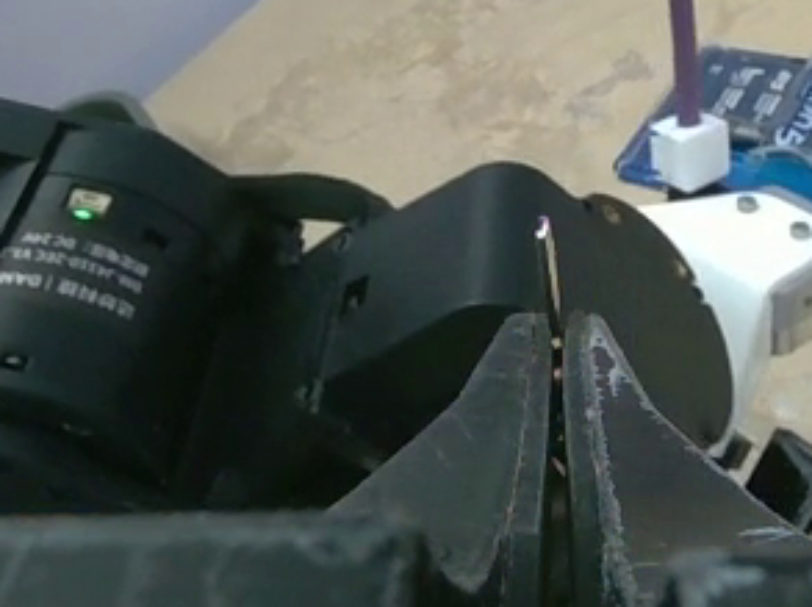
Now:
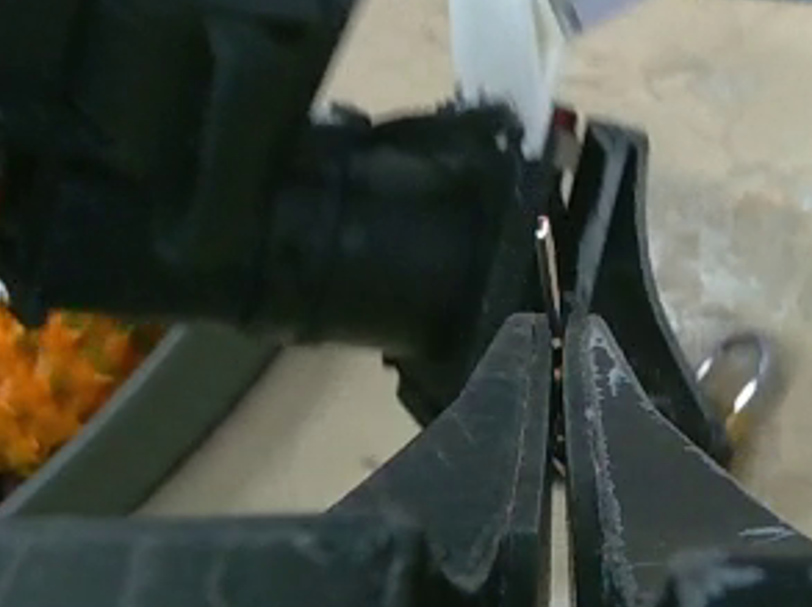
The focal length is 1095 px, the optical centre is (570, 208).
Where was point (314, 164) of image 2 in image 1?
moved
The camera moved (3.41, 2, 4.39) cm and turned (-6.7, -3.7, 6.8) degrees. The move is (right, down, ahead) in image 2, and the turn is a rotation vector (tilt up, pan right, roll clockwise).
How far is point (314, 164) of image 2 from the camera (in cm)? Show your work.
Match in image 1: it moved, so can't triangulate
Estimated depth ~ 26.3 cm
